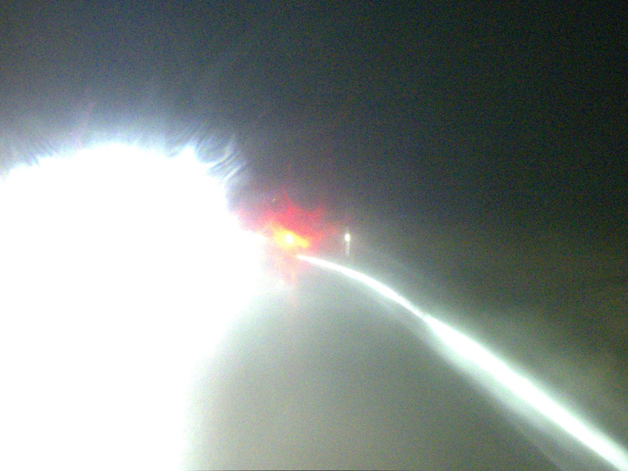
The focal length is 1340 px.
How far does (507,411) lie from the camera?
10.5 m

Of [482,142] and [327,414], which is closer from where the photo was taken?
[327,414]

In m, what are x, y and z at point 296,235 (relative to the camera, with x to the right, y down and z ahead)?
(-0.32, 0.01, 25.07)

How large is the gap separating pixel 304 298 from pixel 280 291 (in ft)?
1.54

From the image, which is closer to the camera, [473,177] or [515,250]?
[515,250]

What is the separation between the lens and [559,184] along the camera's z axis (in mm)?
32892

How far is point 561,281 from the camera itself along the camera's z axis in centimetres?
2500

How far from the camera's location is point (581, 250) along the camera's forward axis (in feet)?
94.8

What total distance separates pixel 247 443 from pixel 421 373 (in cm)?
417

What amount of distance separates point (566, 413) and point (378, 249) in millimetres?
29633

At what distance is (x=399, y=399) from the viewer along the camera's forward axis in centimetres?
1118

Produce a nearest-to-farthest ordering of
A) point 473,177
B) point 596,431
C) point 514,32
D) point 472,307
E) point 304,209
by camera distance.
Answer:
1. point 596,431
2. point 472,307
3. point 304,209
4. point 514,32
5. point 473,177

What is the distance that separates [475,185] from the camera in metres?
42.7

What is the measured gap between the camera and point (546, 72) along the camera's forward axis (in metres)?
33.0

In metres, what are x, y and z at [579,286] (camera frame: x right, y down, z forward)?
(4.68, 0.90, 23.77)

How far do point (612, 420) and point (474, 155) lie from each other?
3425 cm

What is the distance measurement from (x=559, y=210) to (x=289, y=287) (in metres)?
9.43

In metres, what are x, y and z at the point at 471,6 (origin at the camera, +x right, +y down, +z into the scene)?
(3.57, -5.17, 30.54)

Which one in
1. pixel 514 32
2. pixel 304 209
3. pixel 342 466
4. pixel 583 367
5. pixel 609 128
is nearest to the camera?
pixel 342 466

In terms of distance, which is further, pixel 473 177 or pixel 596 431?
pixel 473 177

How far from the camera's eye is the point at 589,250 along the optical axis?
2866 centimetres

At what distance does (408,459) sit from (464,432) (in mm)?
1190

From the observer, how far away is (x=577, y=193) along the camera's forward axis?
31.7 metres
